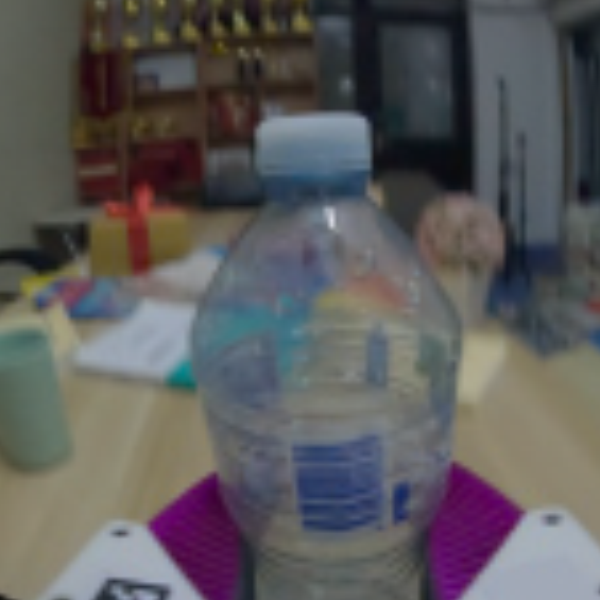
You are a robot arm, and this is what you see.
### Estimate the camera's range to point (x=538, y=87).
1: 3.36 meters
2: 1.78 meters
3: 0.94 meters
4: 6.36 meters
1: 3.36 meters

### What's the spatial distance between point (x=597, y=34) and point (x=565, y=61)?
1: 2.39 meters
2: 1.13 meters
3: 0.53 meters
3: 0.53 meters

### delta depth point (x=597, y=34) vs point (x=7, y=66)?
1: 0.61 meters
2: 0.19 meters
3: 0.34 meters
1: 0.61 meters

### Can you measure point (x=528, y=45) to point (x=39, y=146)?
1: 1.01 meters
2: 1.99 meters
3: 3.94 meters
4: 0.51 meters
3: 3.94 meters

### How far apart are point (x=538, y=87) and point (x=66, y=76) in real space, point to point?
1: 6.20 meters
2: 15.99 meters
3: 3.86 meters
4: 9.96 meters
3: 3.86 meters

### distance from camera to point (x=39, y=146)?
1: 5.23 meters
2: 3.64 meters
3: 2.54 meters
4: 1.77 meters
3: 2.54 meters

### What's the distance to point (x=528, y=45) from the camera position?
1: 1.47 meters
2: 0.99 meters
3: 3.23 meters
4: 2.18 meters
3: 3.23 meters

